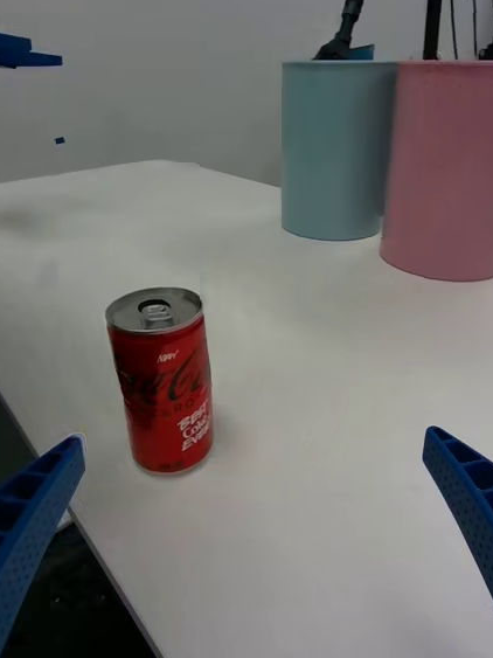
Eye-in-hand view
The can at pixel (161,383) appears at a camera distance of 0.24 metres.
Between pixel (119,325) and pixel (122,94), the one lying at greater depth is pixel (122,94).
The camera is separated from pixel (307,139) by 0.58 metres.
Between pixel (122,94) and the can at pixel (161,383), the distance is 1.58 metres.
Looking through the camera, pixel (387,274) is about 0.54 metres away.
